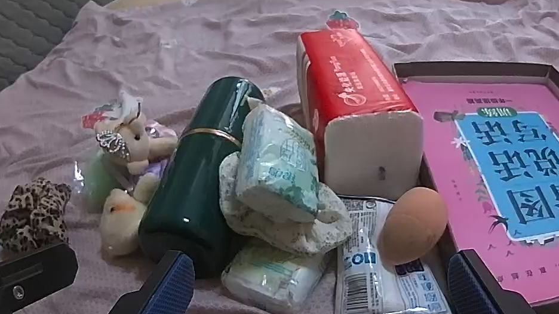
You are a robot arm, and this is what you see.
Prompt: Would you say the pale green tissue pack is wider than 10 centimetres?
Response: no

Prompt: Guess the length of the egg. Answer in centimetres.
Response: 5.6

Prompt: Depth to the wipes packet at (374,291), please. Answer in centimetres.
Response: 21.7

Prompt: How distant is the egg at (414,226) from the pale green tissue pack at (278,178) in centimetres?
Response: 9.1

